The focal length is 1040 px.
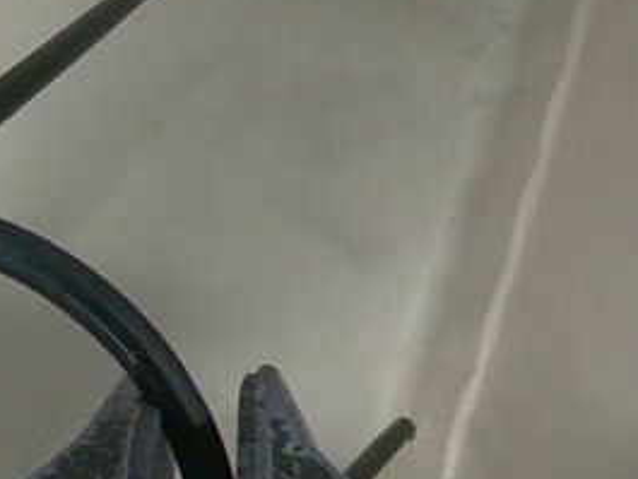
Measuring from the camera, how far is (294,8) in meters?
0.330

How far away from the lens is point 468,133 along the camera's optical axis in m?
0.335

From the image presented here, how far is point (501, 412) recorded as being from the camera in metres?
0.274

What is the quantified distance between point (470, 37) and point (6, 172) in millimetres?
152

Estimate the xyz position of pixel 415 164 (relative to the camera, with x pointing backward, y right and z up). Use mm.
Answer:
(-332, 30, 23)

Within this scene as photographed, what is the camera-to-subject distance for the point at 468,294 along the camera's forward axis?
323 millimetres

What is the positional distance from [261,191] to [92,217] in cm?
5.3

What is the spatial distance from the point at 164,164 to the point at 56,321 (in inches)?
2.29

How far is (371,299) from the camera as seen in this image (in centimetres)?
32.7

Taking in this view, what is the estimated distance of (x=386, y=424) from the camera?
12.33 inches

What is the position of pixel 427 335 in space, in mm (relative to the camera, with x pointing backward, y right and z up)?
(-329, 33, -30)

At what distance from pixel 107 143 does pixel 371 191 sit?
8.4 centimetres

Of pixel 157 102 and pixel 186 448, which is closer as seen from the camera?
pixel 186 448

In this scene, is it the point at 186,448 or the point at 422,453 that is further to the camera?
the point at 422,453

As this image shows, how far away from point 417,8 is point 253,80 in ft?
0.189

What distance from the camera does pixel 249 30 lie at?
32.7cm

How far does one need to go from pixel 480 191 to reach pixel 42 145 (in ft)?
0.449

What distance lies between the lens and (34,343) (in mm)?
310

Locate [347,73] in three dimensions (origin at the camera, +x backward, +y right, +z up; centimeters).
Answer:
(-33.1, 0.8, 5.2)

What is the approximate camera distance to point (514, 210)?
0.308m
